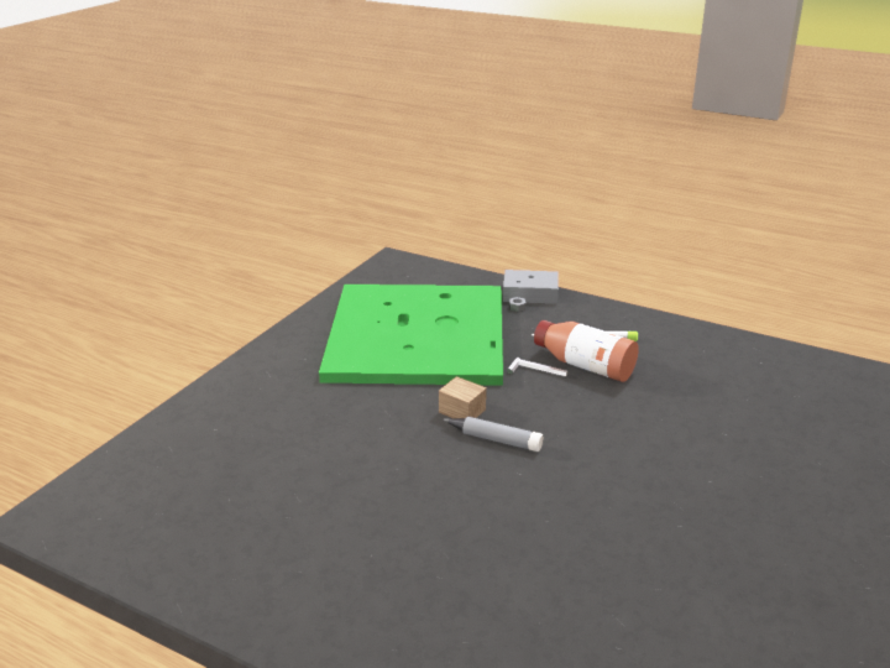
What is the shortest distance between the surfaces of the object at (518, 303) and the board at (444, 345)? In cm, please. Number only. 1.1
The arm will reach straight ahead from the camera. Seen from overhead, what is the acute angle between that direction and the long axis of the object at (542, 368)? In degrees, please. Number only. 64
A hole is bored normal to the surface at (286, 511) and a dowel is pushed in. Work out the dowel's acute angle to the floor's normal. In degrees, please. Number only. 0
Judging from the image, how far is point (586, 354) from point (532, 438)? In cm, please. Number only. 15.3
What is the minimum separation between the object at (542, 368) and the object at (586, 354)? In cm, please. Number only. 1.2
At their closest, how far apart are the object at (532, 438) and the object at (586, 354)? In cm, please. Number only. 13.5
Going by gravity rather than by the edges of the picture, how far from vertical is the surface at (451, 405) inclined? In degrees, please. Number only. 0
